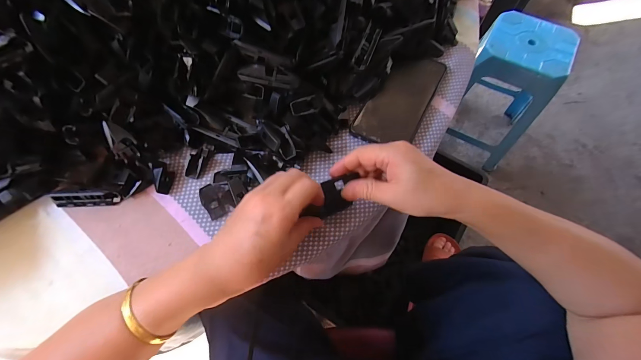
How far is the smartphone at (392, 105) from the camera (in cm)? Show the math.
Edge pixels: (418, 60), (378, 143)
True span parallel to the image plane ≈ 12.1 cm
Span in pixels = sqrt((418 - 378)^2 + (143 - 60)^2) = 92 px
Focal length ≈ 280 px
Depth = focal length * true span / span in pixels = 280 * 12.1 / 92 = 36.8 cm
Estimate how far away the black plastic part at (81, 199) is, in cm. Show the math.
Edge pixels: (52, 199), (122, 197)
True span parallel to the image plane ≈ 7.8 cm
Span in pixels = sqrt((122 - 52)^2 + (199 - 197)^2) = 70 px
Depth = focal length * true span / span in pixels = 280 * 7.8 / 70 = 31.2 cm
